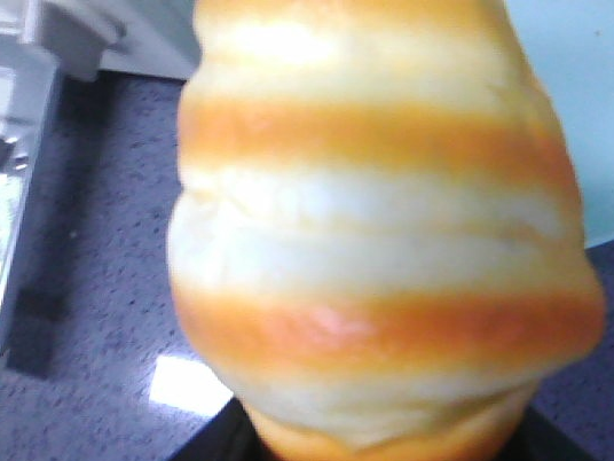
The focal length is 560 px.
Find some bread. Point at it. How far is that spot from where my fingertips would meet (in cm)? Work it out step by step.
Where the fingertips would meet: at (375, 416), depth ≈ 11.7 cm
Bread: at (383, 278), depth ≈ 6.4 cm
Forward = object depth - fingertip depth = 6.4 - 11.7 = -5.3 cm
Right of the fingertips ≈ 0.0 cm
Down from the fingertips ≈ -3.0 cm
Total distance = sqrt(forward^2 + right^2 + down^2) = sqrt((-5.3)^2 + 0.0^2 + (-3.0)^2) = 6.1 cm
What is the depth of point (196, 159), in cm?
7.1
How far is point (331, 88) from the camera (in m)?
0.066
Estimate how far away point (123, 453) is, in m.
0.268
